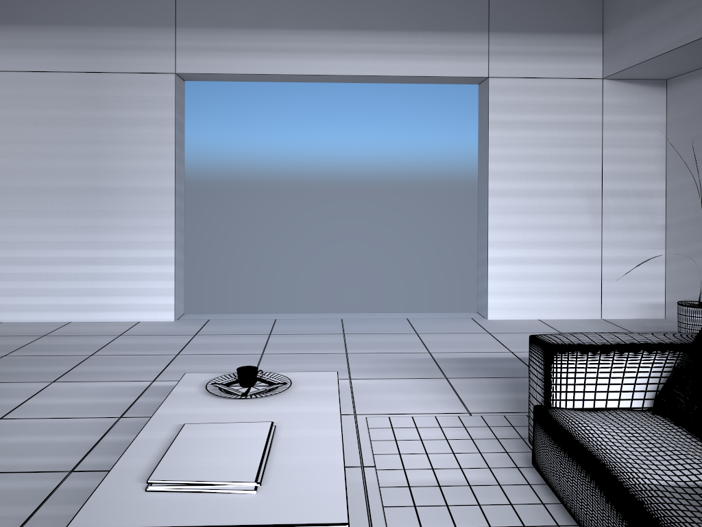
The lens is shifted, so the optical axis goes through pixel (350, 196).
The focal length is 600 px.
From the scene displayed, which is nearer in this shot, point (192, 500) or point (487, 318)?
point (192, 500)

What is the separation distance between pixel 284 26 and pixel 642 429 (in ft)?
14.3

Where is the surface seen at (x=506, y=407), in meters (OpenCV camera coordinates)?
(0.84, 1.14, 3.26)

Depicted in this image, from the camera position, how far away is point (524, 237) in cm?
556

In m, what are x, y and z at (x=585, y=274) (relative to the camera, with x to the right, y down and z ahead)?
(2.16, 0.72, 5.58)

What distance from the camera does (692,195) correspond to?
17.1 feet

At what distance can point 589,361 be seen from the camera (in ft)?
7.94

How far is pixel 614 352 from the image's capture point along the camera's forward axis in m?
2.43

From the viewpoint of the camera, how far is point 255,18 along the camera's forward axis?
17.8 feet

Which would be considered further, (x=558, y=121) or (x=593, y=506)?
(x=558, y=121)

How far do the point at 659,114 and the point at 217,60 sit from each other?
4.09m

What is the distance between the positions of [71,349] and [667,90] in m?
5.53

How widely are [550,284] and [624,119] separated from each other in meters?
1.68

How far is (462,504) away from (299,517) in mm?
1049

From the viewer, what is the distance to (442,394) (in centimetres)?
348

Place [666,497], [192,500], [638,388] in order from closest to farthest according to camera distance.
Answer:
[192,500] → [666,497] → [638,388]

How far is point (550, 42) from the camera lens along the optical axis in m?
5.56

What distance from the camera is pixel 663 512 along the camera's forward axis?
1.61m

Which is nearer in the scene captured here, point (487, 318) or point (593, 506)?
point (593, 506)

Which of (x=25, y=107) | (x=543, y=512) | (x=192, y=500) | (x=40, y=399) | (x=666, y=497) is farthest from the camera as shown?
(x=25, y=107)

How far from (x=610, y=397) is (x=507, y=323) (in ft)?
9.85

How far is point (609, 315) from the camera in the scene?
18.4 feet

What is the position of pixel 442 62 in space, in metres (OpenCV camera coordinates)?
(0.84, -1.22, 5.52)
